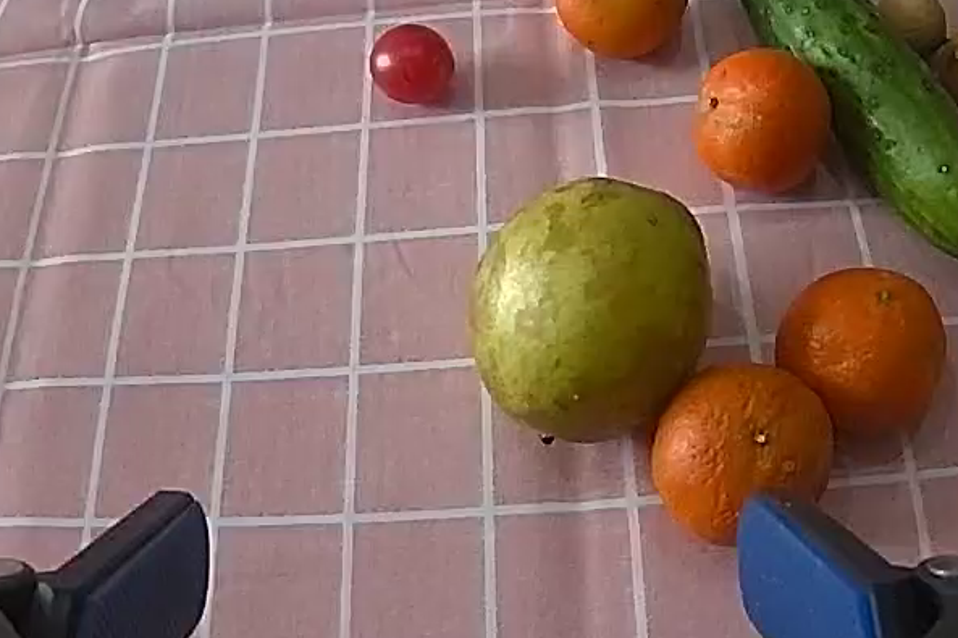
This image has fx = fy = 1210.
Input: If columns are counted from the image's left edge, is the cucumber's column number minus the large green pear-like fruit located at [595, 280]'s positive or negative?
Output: positive
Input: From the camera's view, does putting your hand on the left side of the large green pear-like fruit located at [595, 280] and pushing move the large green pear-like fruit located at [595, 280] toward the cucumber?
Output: yes
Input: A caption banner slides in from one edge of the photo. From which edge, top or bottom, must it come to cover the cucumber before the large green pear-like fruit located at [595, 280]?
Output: top
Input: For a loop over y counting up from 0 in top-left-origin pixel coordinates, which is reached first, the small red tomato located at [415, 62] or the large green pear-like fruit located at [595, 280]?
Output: the small red tomato
